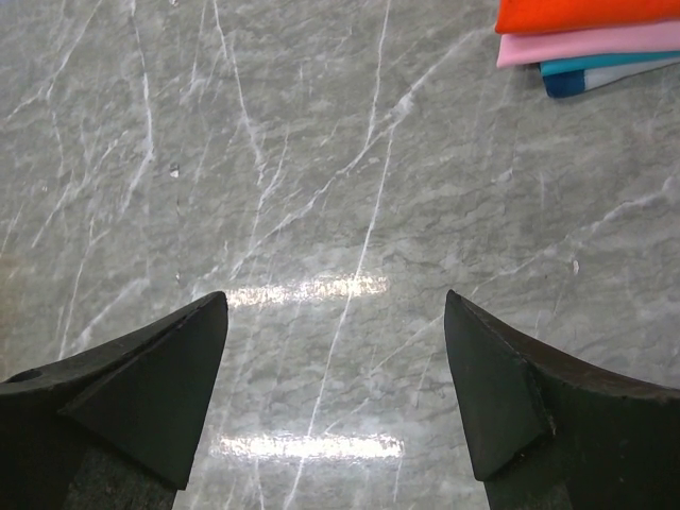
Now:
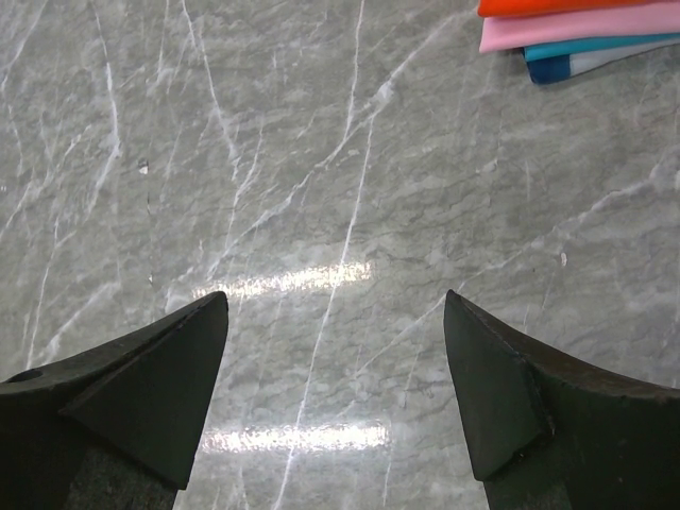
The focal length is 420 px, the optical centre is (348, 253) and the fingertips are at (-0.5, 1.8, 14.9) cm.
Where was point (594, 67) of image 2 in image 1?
[609, 82]
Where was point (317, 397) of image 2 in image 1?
[332, 394]
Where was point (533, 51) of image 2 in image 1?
[549, 66]
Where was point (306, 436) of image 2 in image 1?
[321, 431]
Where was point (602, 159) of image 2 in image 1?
[616, 171]
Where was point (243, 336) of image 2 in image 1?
[263, 333]
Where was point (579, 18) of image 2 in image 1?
[593, 36]
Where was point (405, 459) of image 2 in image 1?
[416, 457]
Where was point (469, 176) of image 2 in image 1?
[484, 185]
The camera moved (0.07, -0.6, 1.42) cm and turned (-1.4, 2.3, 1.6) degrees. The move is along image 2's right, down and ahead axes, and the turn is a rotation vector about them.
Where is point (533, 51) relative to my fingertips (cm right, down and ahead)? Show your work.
Same point in image 1: (549, 66)
Lens distortion: small
With the camera's turn undone = (549, 66) rotated by (1.4, -2.3, -1.6) degrees = (525, 52)
Shift in x = 525 - 533 = -8 px, too small to triangulate
Estimated depth ≈ 27.4 cm
Right of the camera ≈ 12.3 cm
Down from the camera ≈ -13.3 cm
From the fingertips = (right, down, depth) - fingertips = (12.3, -13.3, 27.4) - (-0.5, 1.8, 14.9) = (12.8, -15.1, 12.5) cm
Between the fingers? no
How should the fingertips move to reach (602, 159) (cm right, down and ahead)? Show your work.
Same point in image 1: (616, 171)
Lens distortion: small, but there's too little parallax to triangulate reliably
Estimated depth ≈ 28.9 cm
Right of the camera ≈ 17.8 cm
Down from the camera ≈ -6.5 cm
From the fingertips = (right, down, depth) - fingertips = (17.8, -6.5, 28.9) - (-0.5, 1.8, 14.9) = (18.3, -8.3, 14.0) cm
Between the fingers? no
